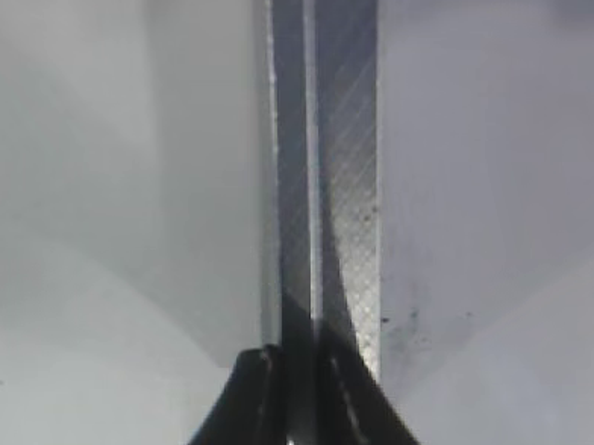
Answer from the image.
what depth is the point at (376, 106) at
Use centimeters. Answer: 12.8
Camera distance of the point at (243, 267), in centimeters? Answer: 13.8
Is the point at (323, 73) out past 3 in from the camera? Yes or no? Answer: Yes.
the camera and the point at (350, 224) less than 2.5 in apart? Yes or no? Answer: No.
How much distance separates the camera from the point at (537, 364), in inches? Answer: 5.8
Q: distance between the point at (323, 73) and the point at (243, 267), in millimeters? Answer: 39
